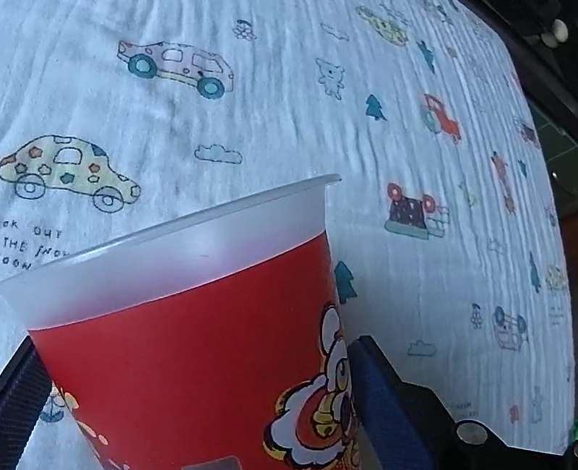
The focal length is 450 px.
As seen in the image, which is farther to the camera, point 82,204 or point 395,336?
point 395,336

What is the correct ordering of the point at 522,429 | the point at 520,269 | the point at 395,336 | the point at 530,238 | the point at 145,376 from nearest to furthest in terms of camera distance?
the point at 145,376, the point at 395,336, the point at 522,429, the point at 520,269, the point at 530,238

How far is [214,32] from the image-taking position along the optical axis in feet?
0.665

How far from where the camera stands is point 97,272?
6.9 centimetres

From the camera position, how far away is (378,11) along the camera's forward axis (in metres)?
0.303

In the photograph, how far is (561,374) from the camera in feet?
1.013

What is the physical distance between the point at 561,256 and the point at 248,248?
39.2 centimetres

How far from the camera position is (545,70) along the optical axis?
622 mm

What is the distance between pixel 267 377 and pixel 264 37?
0.629 ft

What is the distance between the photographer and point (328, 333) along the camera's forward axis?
0.300ft

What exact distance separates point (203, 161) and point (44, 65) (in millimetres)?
77

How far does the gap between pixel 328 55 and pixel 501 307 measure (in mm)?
194

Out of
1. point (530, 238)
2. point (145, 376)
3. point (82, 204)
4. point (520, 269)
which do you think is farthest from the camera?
point (530, 238)

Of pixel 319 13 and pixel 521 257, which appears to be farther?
pixel 521 257

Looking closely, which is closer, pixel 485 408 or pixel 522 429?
pixel 485 408

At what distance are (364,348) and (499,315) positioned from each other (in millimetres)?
201

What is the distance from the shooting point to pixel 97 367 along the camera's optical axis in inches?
2.91

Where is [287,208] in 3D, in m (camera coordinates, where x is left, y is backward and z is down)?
(0.000, -0.081, -0.005)

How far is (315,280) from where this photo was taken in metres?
0.088

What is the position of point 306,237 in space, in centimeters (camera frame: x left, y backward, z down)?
(-0.3, -8.6, 0.0)

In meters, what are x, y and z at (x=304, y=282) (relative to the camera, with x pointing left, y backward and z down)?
(-0.003, -0.085, 0.009)

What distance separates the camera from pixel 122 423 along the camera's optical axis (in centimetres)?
7.6

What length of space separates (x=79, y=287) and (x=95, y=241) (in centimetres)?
7.9
